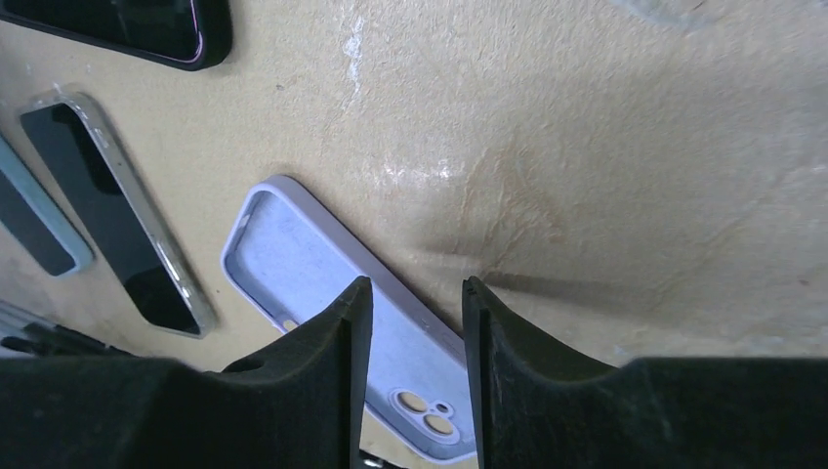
Quick one: lateral offset from the jaws to the empty lilac case at pixel (304, 258) (cm)? 5.1 cm left
How much approach distance remains between the fingertips and the empty lilac case at pixel (304, 258) (cm)? 3.0 cm
